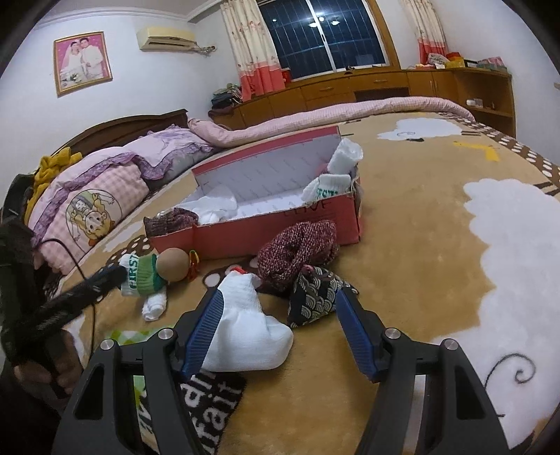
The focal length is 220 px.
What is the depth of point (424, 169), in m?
0.273
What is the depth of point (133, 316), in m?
0.210
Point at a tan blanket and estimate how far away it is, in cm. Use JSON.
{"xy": [420, 245], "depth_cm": 16.1}
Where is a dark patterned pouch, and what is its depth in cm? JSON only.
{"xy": [315, 297], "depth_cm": 13.5}
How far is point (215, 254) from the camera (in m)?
0.247
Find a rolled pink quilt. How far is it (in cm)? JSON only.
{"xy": [332, 116], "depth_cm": 90.0}
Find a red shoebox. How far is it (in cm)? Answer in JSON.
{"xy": [273, 226], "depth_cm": 20.2}
